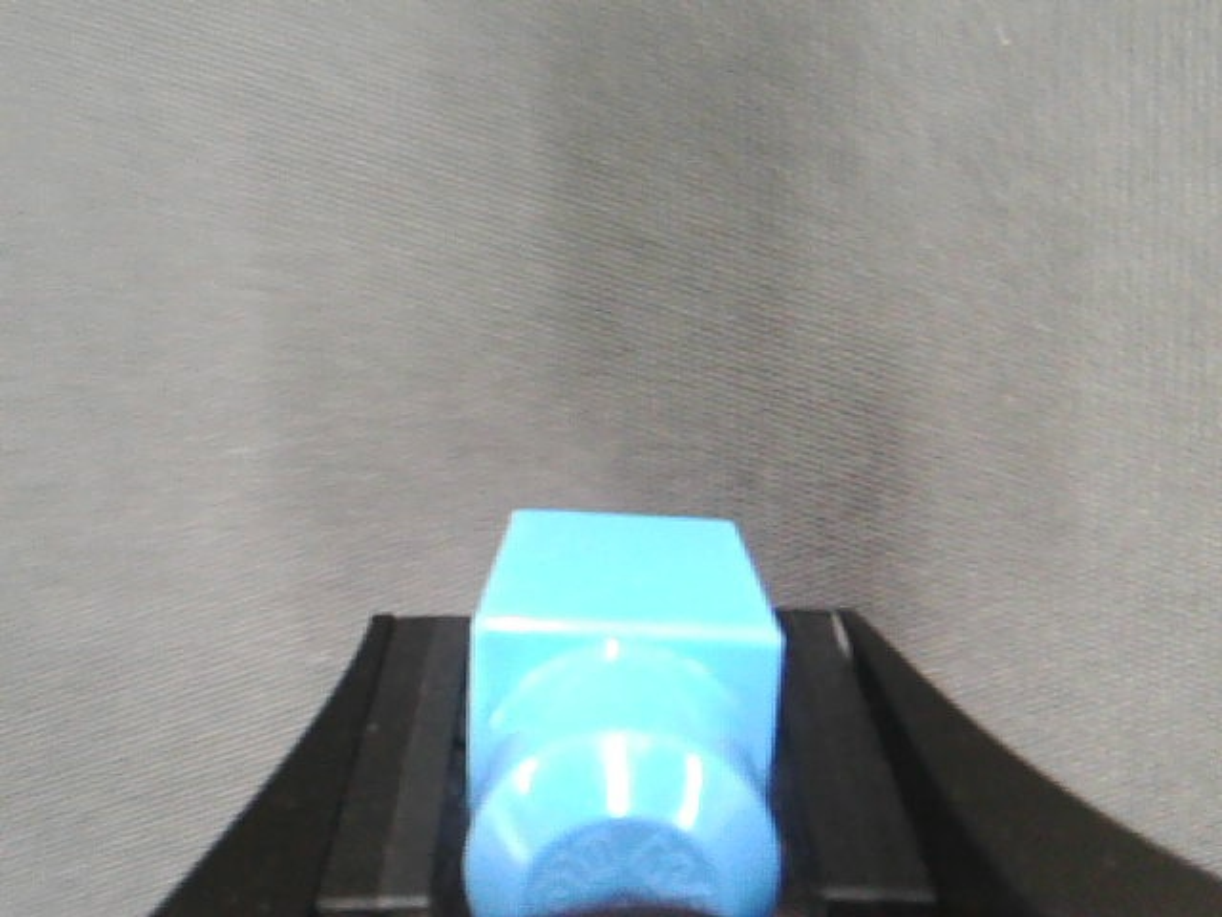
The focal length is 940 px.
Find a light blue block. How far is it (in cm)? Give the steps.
Position in the image: (631, 644)
Edges: (469, 712), (775, 718)
Apparent size = sqrt((775 - 469)^2 + (718 - 712)^2) = 306 px
Actual size ≈ 2.8 cm
Distance = focal length * actual size / apparent size = 940 * 2.8 / 306 = 8.6 cm
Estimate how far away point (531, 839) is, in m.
0.07
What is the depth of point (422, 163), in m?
0.21
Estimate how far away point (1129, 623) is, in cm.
19.6
